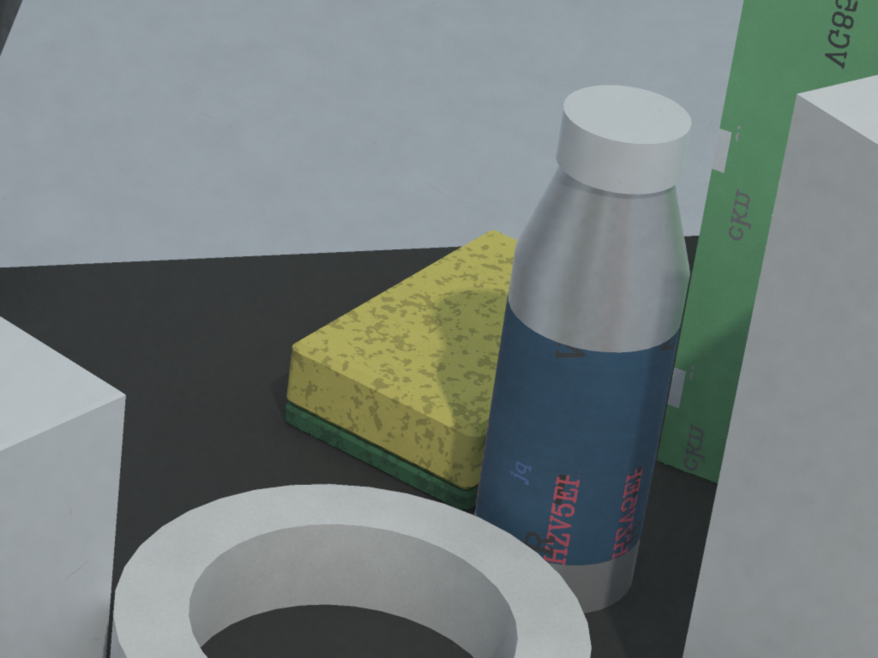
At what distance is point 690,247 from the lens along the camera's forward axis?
88.6 centimetres

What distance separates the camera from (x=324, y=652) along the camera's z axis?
0.687 meters

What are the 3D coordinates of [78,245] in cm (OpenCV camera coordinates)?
(-27.6, -6.4, 220.0)

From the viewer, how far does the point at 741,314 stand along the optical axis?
74.5 centimetres

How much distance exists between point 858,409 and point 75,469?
6.65 inches

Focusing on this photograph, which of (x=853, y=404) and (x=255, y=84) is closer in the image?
(x=853, y=404)

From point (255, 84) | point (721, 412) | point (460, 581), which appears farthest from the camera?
point (255, 84)

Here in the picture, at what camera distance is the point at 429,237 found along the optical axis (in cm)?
227.7

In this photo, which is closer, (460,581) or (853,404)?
(853,404)

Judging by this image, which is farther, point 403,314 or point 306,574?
point 403,314

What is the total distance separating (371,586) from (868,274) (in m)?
0.174

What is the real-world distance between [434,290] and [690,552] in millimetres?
108

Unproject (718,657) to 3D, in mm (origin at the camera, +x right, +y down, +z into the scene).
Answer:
(63, 74, 648)

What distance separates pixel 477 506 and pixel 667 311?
0.079 m

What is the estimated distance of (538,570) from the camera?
2.247ft

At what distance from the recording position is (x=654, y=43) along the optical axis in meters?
2.651

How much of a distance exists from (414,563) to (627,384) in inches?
2.69

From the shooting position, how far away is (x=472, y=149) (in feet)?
7.938

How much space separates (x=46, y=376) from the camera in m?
0.627

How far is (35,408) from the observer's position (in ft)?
2.019

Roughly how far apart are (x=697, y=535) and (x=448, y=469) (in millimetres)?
68

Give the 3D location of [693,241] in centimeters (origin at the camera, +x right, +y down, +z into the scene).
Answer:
(7.9, -2.7, 88.9)

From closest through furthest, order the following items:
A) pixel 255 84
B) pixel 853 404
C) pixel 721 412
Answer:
pixel 853 404 < pixel 721 412 < pixel 255 84
